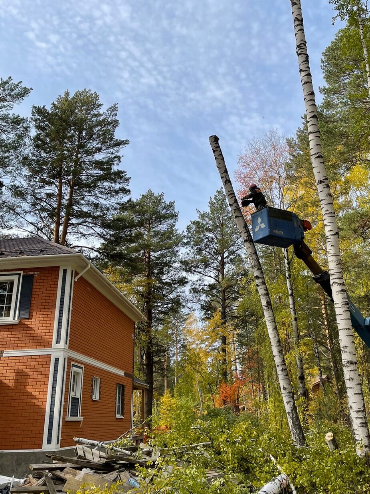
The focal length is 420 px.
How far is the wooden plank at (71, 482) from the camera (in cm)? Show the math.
Endpoints: (72, 475), (64, 492)
True size ≈ 30.0 cm
Size in pixels = sqrt((72 - 64)^2 + (492 - 475)^2) = 19 px
Depth = focal length * true size / size in pixels = 420 * 30.0 / 19 = 663.2 cm
